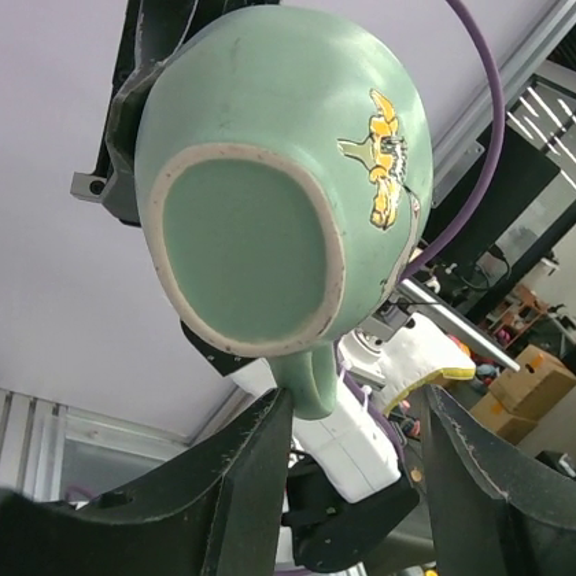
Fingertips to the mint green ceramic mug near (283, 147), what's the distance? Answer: Estimated at 7.4 centimeters.
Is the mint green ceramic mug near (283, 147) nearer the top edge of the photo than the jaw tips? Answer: Yes.
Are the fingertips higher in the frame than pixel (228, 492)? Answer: Yes.
